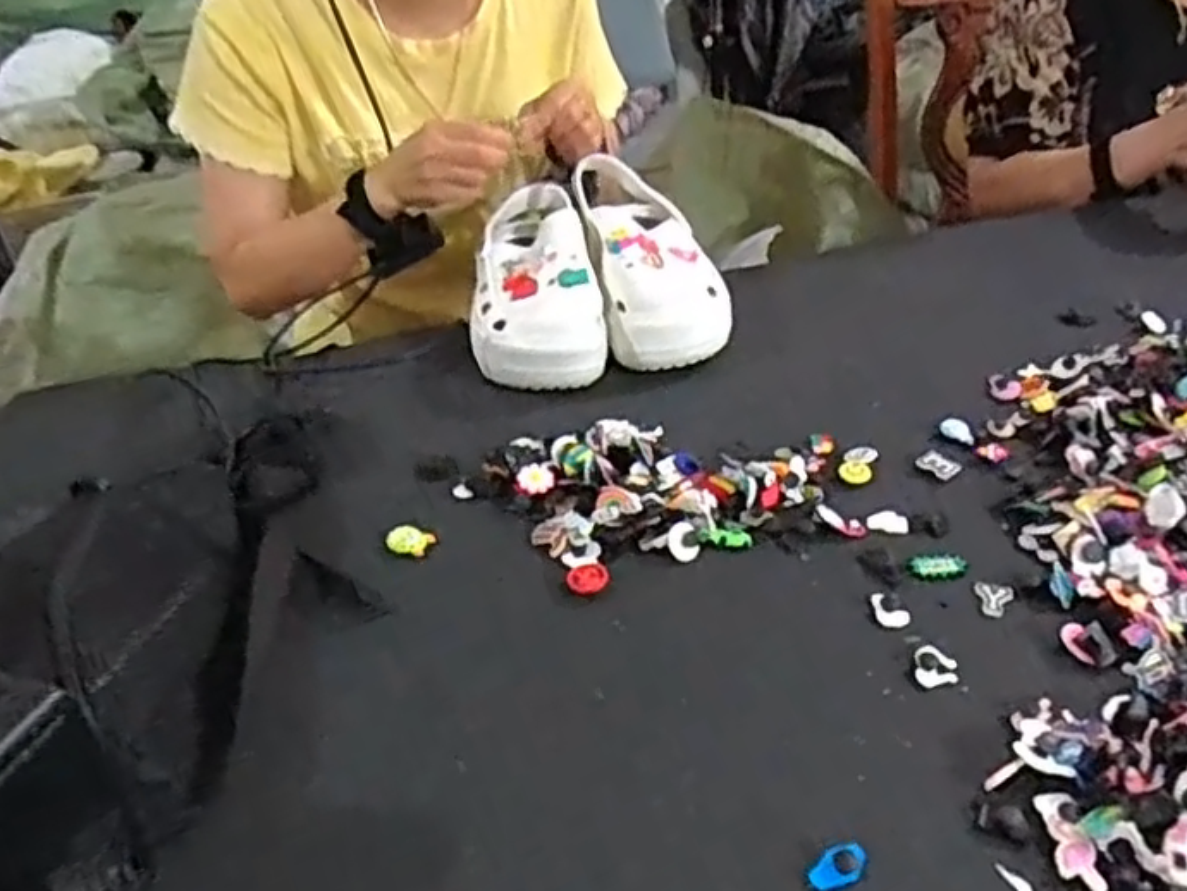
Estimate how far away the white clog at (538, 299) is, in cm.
90.3
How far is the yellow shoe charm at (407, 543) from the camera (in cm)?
68.7
